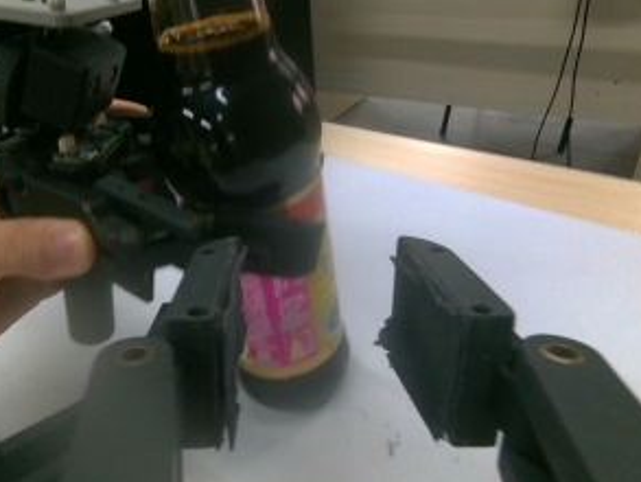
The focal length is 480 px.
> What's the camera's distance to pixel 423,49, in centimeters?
151.2
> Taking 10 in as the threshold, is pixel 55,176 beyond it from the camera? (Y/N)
N
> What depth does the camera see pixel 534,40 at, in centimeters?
133.9
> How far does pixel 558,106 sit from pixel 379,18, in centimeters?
59.2
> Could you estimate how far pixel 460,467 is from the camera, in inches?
8.7
